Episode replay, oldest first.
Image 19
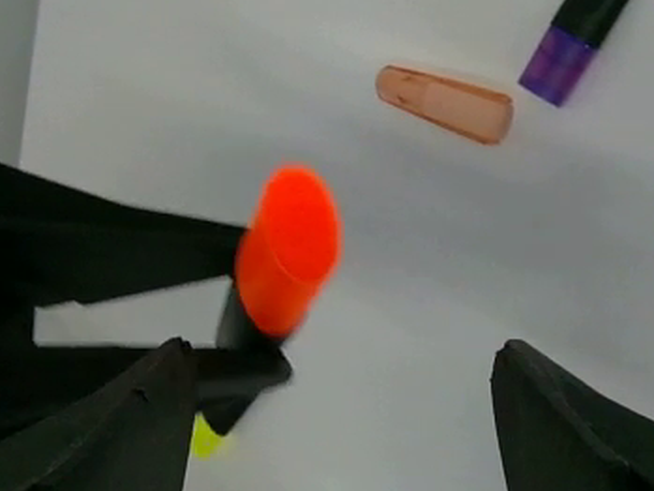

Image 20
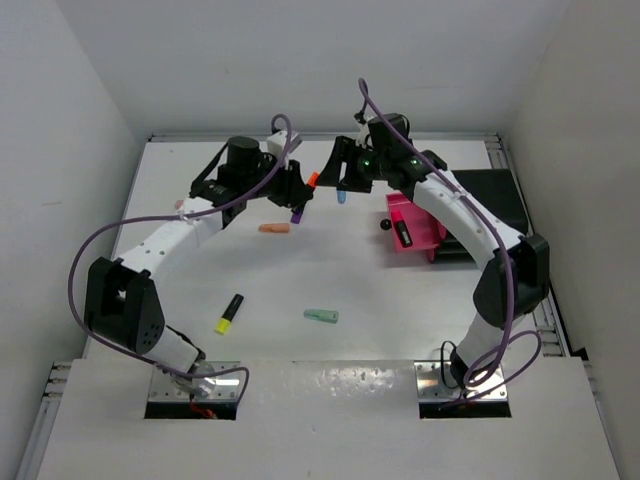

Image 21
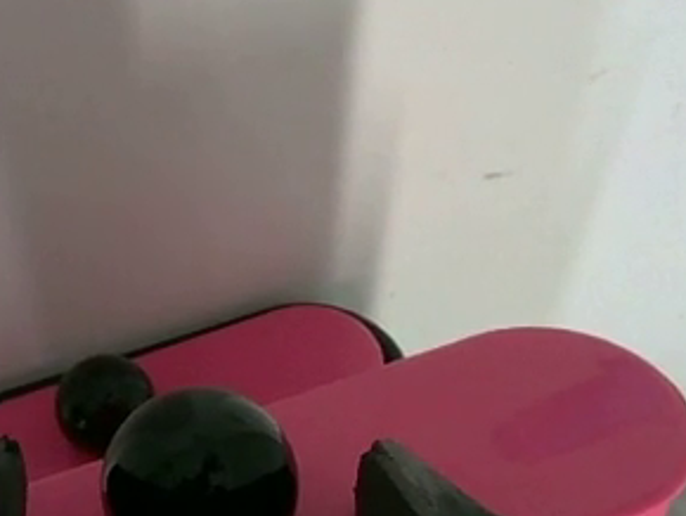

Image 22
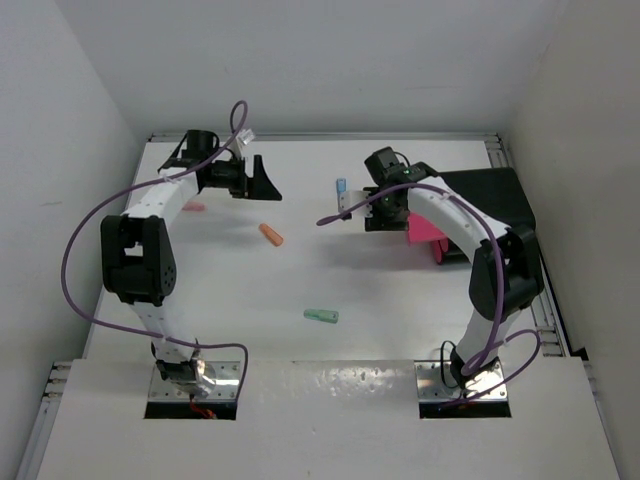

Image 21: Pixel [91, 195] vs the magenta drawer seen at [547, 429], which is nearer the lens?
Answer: The magenta drawer seen at [547, 429]
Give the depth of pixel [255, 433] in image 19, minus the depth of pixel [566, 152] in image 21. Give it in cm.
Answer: 18.1 cm
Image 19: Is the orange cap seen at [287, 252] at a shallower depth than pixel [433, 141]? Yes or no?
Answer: Yes
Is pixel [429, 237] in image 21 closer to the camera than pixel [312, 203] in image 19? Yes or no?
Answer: No
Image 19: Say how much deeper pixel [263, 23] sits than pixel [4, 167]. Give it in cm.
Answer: Approximately 31.6 cm
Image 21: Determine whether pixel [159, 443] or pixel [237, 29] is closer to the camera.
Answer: Pixel [159, 443]
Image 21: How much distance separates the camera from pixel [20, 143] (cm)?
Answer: Approximately 23.7 cm
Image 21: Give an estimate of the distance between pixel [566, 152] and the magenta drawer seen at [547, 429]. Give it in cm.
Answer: Approximately 19.0 cm
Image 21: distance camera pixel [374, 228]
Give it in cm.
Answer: Approximately 32.3 cm
